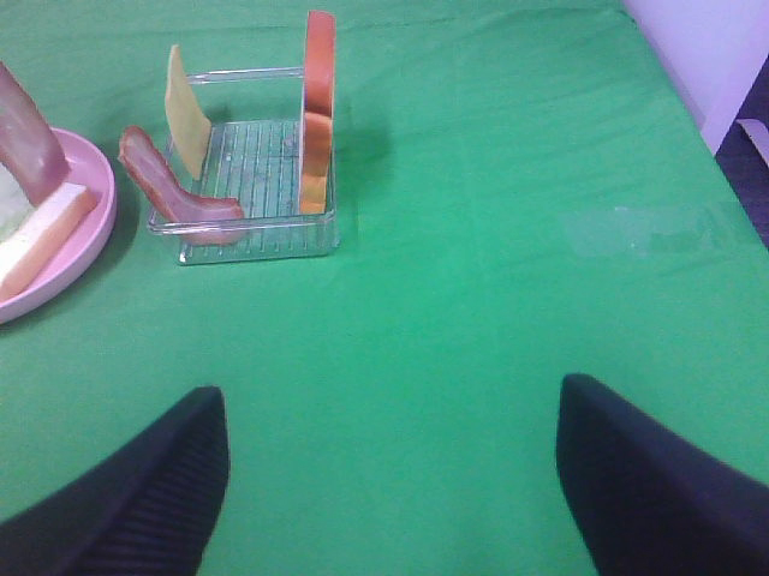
In this image, is the cheese at pixel 39,239 less than 30 centimeters from the tips of the fingers? Reply YES or NO. NO
tcp to the bacon strip at pixel 145,165 along the approach axis, how far 32.5 centimeters
How far across, left or right, is the bacon strip at pixel 145,165 from the jaws? 16.1 centimeters left
